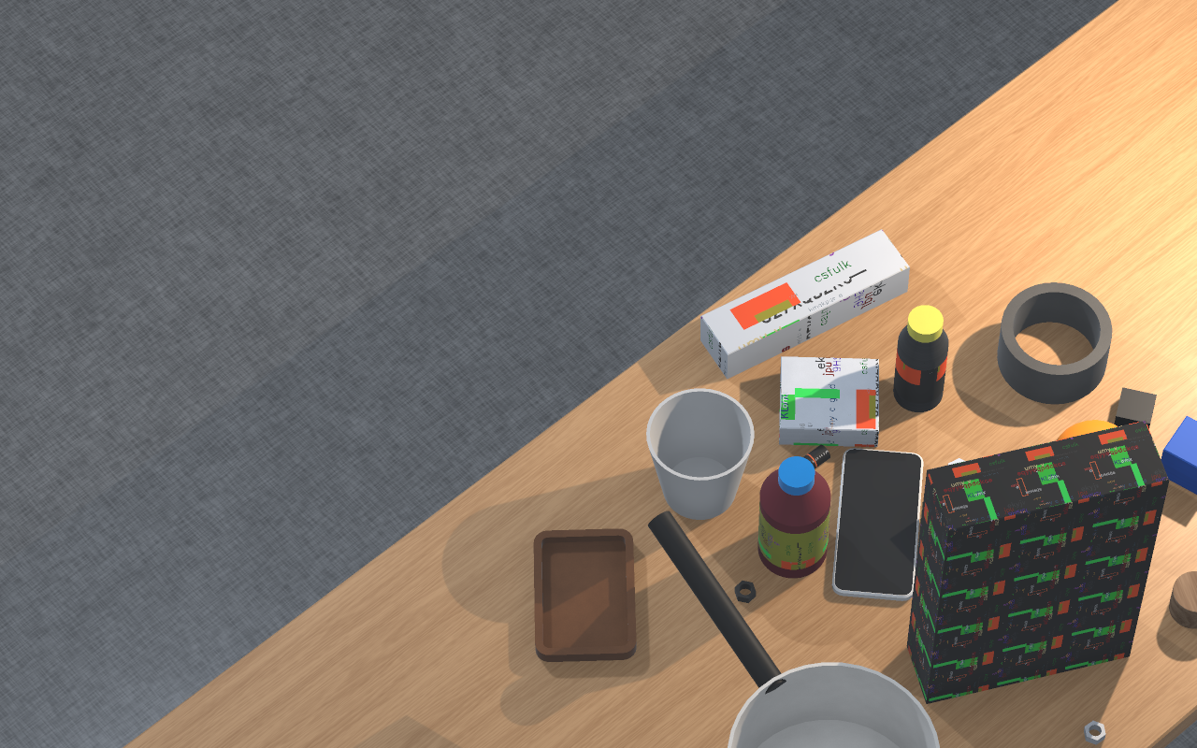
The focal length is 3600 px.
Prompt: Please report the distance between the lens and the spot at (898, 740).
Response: 2.96 meters

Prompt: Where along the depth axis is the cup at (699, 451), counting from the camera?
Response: 3.11 meters

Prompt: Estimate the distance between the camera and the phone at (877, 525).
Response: 3.08 meters

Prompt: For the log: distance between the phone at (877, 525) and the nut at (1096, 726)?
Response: 0.26 meters

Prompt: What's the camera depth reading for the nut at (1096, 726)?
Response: 2.97 meters

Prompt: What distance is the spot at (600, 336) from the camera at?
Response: 4.29 meters

